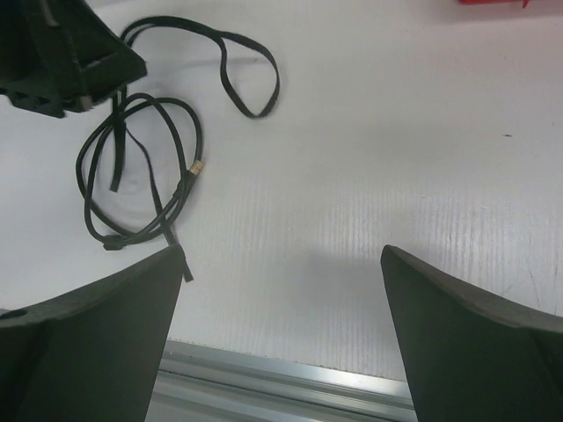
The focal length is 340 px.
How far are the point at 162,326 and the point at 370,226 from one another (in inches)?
7.24

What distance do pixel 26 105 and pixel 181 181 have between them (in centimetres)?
12.7

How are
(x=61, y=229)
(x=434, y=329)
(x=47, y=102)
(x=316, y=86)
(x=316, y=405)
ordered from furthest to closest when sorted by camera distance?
(x=61, y=229) > (x=316, y=86) > (x=316, y=405) > (x=47, y=102) > (x=434, y=329)

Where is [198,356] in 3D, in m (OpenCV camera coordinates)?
(-0.076, 0.127, 0.307)

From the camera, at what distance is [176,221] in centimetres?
32.4

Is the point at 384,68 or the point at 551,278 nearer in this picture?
the point at 551,278

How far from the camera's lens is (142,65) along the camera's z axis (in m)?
0.263

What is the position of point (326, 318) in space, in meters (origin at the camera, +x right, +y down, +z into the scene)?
(0.035, 0.082, 0.273)

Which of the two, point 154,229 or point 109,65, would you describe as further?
point 154,229

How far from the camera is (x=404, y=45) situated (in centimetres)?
27.0

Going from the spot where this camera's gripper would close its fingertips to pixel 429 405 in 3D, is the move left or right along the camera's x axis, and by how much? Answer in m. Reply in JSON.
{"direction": "right", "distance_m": 0.045}

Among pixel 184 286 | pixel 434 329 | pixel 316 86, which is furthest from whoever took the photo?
pixel 184 286

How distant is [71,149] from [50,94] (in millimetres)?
196

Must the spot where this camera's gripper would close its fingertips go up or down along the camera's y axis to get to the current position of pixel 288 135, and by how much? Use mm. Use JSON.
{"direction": "up", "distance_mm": 86}

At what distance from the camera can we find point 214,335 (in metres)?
0.303

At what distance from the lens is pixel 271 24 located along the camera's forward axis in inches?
12.15

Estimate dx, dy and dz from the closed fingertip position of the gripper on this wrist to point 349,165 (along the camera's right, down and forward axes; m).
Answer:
(0.055, -0.058, 0.127)

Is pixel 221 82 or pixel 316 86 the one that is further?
pixel 221 82

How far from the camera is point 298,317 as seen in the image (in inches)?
11.03

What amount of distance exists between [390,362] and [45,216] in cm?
38.2

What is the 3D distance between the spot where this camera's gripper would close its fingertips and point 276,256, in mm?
141

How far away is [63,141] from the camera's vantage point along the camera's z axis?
0.378 meters

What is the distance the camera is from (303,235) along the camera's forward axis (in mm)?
284

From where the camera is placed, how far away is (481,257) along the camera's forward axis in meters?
0.241

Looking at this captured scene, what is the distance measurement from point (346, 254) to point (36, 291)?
1.120 ft

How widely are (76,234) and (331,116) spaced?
28.9 centimetres

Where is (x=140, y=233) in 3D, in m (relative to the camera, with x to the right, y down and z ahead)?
(-0.136, 0.017, 0.326)
